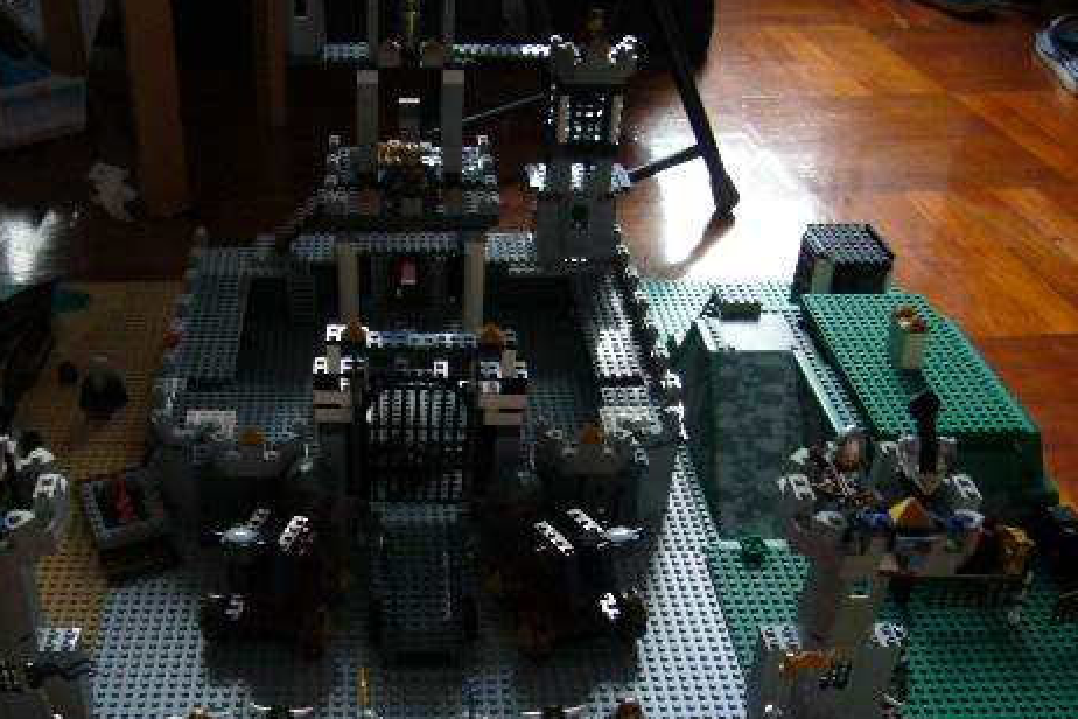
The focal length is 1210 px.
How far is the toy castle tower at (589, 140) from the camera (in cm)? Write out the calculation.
Endpoints: (594, 16), (576, 264)
Real size ≈ 19.2 cm
Size in pixels = √((594 − 576)² + (264 − 16)²) = 249 px
Distance = focal length × real size / size in pixels = 1210 × 19.2 / 249 = 93.3 cm
